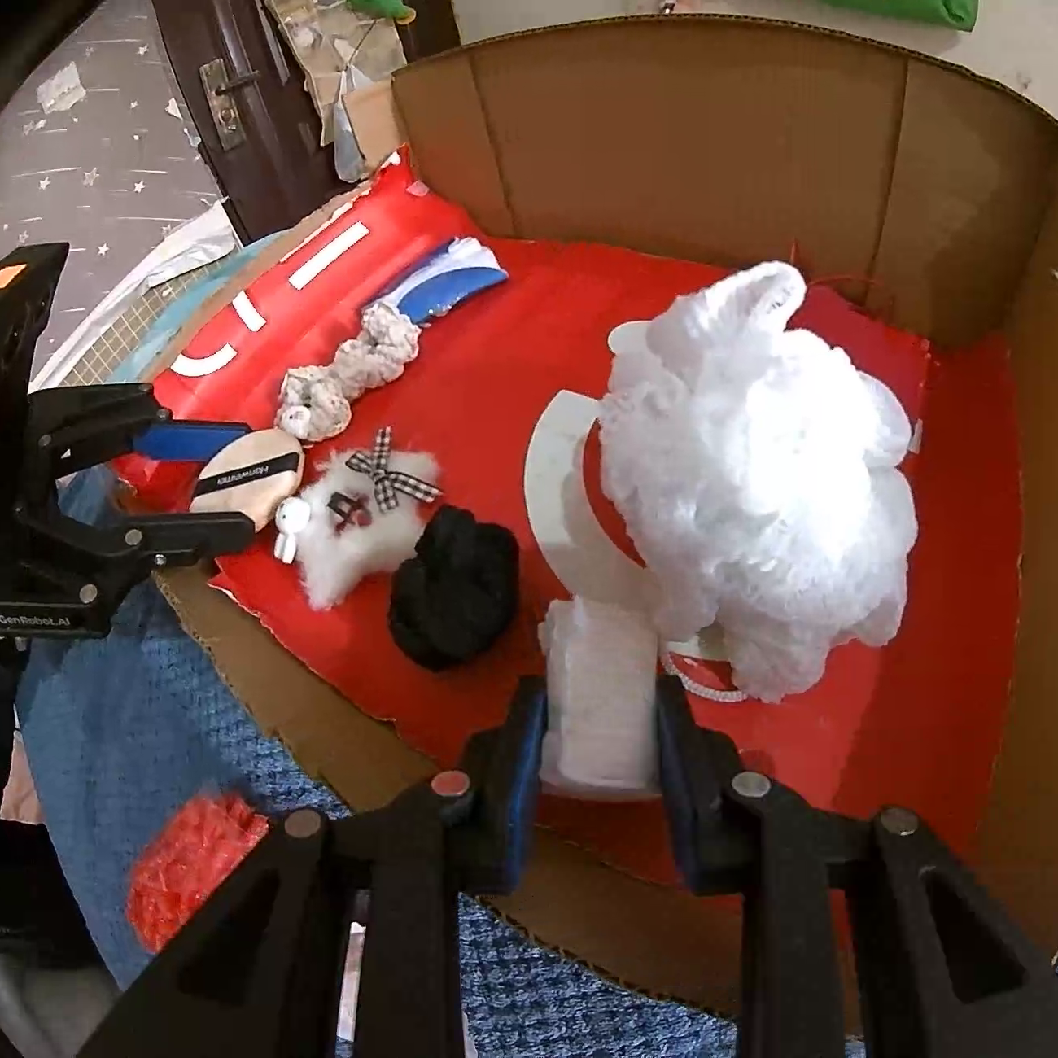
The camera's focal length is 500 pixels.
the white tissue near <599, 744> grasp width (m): 0.025
